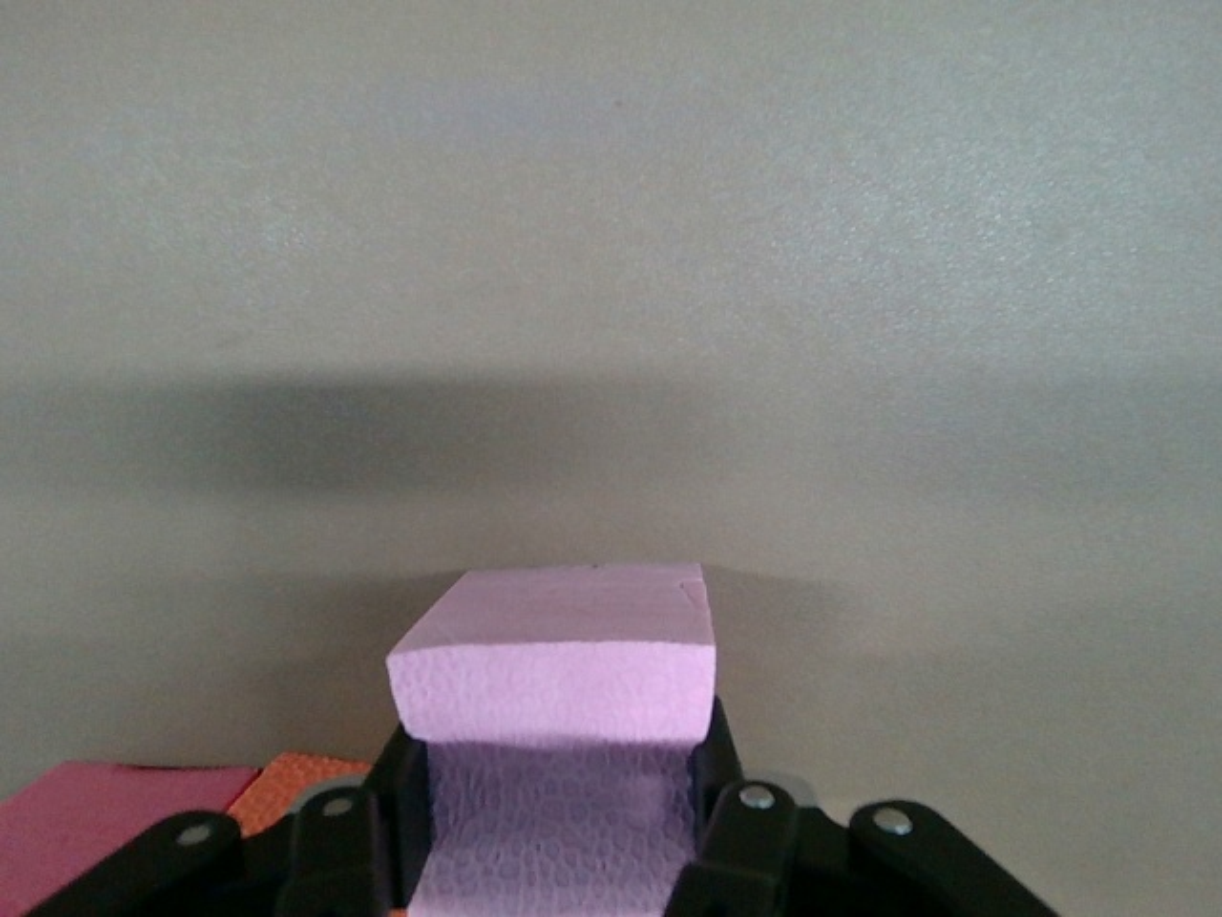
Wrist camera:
Input: How broad is the pink block located at (554, 658)?
A. 6 cm
B. 12 cm
C. 9 cm
D. 4 cm
Output: A.
